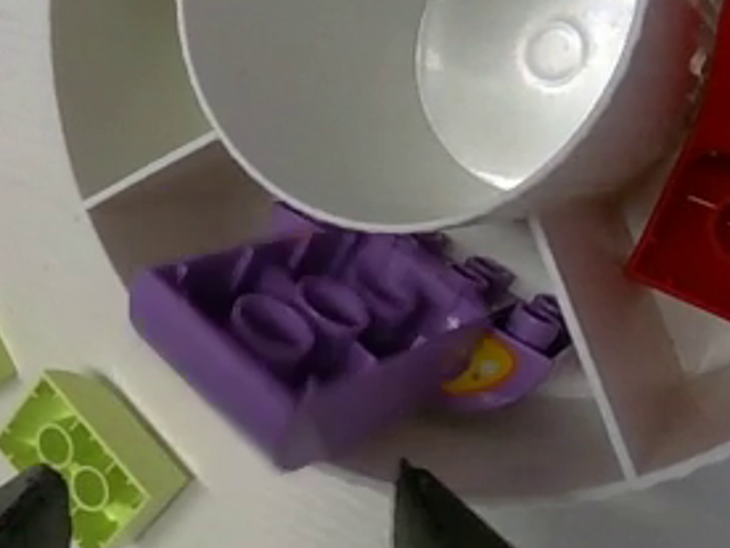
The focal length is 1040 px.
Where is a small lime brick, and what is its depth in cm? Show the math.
Location: (75, 424)
Edge pixels: (32, 393), (147, 524)
Span in pixels = sqrt((147 - 32)^2 + (524 - 393)^2) = 174 px
True span: about 5.0 cm
Depth = focal length * true span / span in pixels = 1040 * 5.0 / 174 = 29.9 cm
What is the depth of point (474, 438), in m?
0.180
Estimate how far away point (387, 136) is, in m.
0.183
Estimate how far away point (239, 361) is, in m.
0.153
